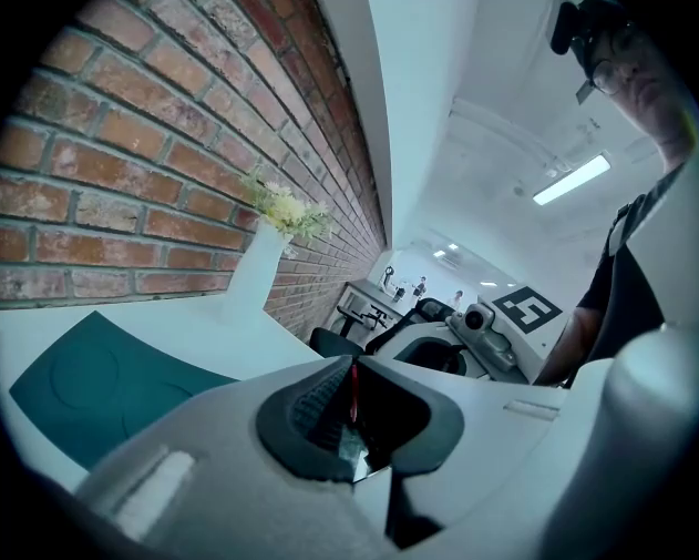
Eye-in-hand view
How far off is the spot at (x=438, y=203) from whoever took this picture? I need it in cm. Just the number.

255.2

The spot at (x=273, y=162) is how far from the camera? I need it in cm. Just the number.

33.1

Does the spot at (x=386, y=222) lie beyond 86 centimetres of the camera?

Yes.

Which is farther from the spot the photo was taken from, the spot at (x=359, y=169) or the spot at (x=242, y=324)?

spot at (x=359, y=169)

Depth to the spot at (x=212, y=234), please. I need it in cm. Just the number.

29.7

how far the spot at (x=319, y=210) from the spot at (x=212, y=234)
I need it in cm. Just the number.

24.4

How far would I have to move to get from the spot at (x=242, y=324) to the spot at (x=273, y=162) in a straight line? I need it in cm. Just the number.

38.6

